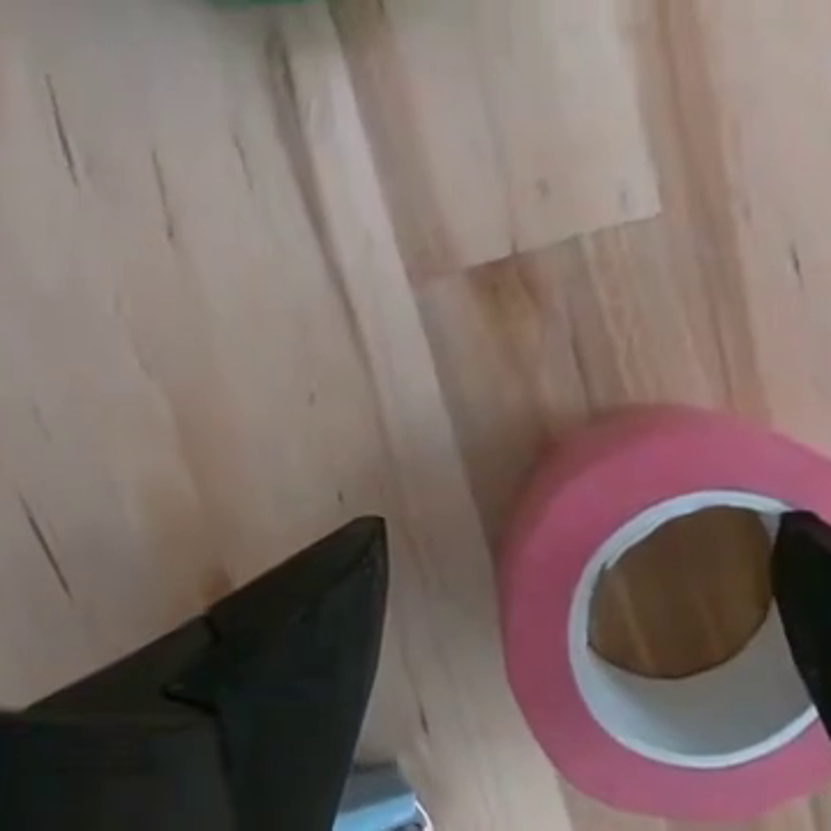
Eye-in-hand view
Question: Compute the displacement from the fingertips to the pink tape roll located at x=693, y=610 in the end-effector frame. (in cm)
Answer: right: 2.0 centimetres; down: 2.3 centimetres; forward: 1.6 centimetres

